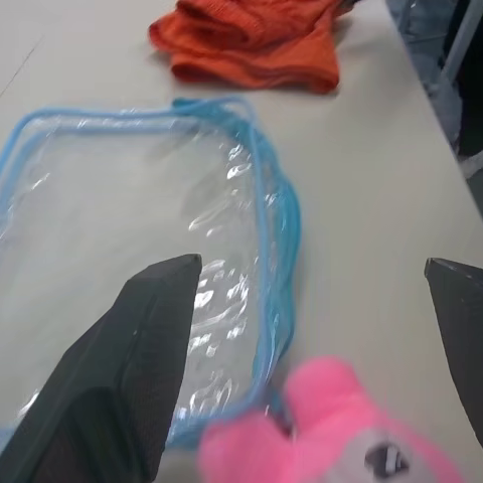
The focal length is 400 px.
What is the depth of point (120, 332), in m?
0.065
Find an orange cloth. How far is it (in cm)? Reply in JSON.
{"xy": [255, 44], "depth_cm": 38.6}
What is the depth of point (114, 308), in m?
0.070
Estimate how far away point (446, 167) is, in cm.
33.0
